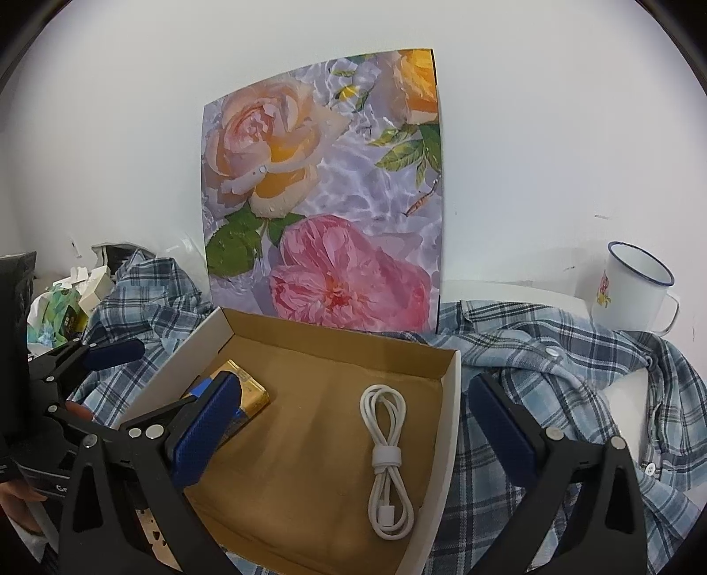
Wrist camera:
pixel (x=128, y=350) distance from lens (m) = 0.162
real distance pixel (x=542, y=273) to pixel (x=157, y=140) (m) = 0.662
far object pixel (x=542, y=273) vs pixel (x=510, y=331) = pixel (x=542, y=273)
nearest to cam (pixel (x=325, y=90)|pixel (x=157, y=140)) = pixel (x=325, y=90)
pixel (x=201, y=101) distance to camera (m) = 0.284
pixel (x=320, y=482) depth (from camera) (m) = 0.157
